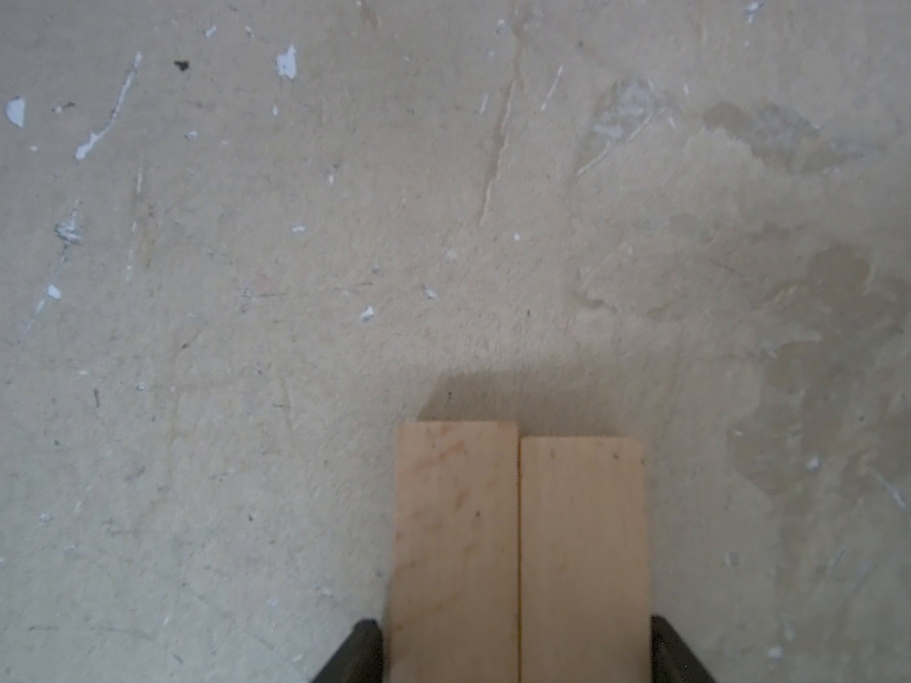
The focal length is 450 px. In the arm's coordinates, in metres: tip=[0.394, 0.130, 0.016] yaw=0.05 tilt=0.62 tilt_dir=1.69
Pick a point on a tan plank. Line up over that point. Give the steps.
Tan plank: at (454, 588)
Spot straight below the gripper: (503, 647)
Gap right in the image ≈ -0.009 m
Gap up in the image ≈ 0.013 m
Image right, in the arm's axes = (cos(yaw), sin(yaw)) = (cos(0.05), sin(0.05)) = (0.999, 0.050)
Image up, in the arm's axes = (-sin(yaw), cos(yaw)) = (-0.050, 0.999)
Move = gap right · image right + gap up · image up = -0.009 · (0.999, 0.050) + 0.013 · (-0.050, 0.999) = (-0.010, 0.013) m
Target = tip + move = (0.394, 0.130) + (-0.010, 0.013) = (0.384, 0.143) m
Distance to move = √((-0.010)² + 0.013²) = 0.016 m
Lined up before the move (within 0.02 m)? 0.016 < 0.02, so yes
